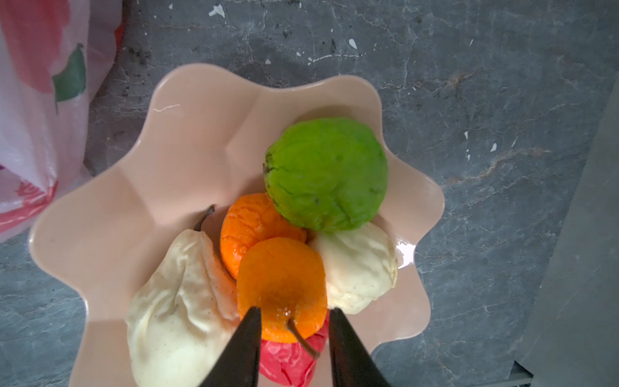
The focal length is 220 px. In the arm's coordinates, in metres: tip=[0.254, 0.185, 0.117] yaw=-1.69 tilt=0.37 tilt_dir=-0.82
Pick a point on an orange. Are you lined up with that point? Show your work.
Orange: at (280, 281)
Where the gripper would land: (287, 300)
Gap right in the image ~ -0.003 m
Gap up in the image ~ 0.007 m
Image right, in the arm's axes = (cos(yaw), sin(yaw)) = (cos(-1.69), sin(-1.69)) = (-0.119, -0.993)
Image up, in the arm's axes = (-sin(yaw), cos(yaw)) = (0.993, -0.119)
Move = gap right * image right + gap up * image up = -0.003 * (-0.119, -0.993) + 0.007 * (0.993, -0.119) = (0.007, 0.002) m
New position = tip + move = (0.254, 0.185) + (0.007, 0.002) = (0.261, 0.187) m
Length of the move = sqrt(0.007**2 + 0.002**2) = 0.007 m
Lined up (within 0.02 m)? 0.007 < 0.02, so yes
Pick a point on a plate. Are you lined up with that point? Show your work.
Plate: at (104, 233)
Where the gripper would land: (287, 300)
Gap right in the image ~ -0.095 m
Gap up in the image ~ 0.025 m
Image right, in the arm's axes = (cos(yaw), sin(yaw)) = (cos(-1.69), sin(-1.69)) = (-0.119, -0.993)
Image up, in the arm's axes = (-sin(yaw), cos(yaw)) = (0.993, -0.119)
Move = gap right * image right + gap up * image up = -0.095 * (-0.119, -0.993) + 0.025 * (0.993, -0.119) = (0.036, 0.091) m
New position = tip + move = (0.254, 0.185) + (0.036, 0.091) = (0.290, 0.276) m
Length of the move = sqrt(0.036**2 + 0.091**2) = 0.098 m
Lined up (within 0.02 m)? 0.098 >= 0.02, so no
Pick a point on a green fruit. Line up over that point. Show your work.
Green fruit: at (325, 163)
Where the gripper would land: (287, 300)
Gap right in the image ~ 0.021 m
Gap up in the image ~ 0.062 m
Image right, in the arm's axes = (cos(yaw), sin(yaw)) = (cos(-1.69), sin(-1.69)) = (-0.119, -0.993)
Image up, in the arm's axes = (-sin(yaw), cos(yaw)) = (0.993, -0.119)
Move = gap right * image right + gap up * image up = 0.021 * (-0.119, -0.993) + 0.062 * (0.993, -0.119) = (0.059, -0.028) m
New position = tip + move = (0.254, 0.185) + (0.059, -0.028) = (0.313, 0.157) m
Length of the move = sqrt(0.059**2 + (-0.028)**2) = 0.065 m
Lined up already (within 0.02 m)? 0.065 >= 0.02, so no
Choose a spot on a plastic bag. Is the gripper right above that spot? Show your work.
Plastic bag: at (59, 42)
Where the gripper would land: (287, 300)
Gap right in the image ~ -0.094 m
Gap up in the image ~ 0.111 m
Image right, in the arm's axes = (cos(yaw), sin(yaw)) = (cos(-1.69), sin(-1.69)) = (-0.119, -0.993)
Image up, in the arm's axes = (-sin(yaw), cos(yaw)) = (0.993, -0.119)
Move = gap right * image right + gap up * image up = -0.094 * (-0.119, -0.993) + 0.111 * (0.993, -0.119) = (0.121, 0.080) m
New position = tip + move = (0.254, 0.185) + (0.121, 0.080) = (0.375, 0.265) m
Length of the move = sqrt(0.121**2 + 0.080**2) = 0.145 m
Lined up (within 0.02 m)? 0.145 >= 0.02, so no
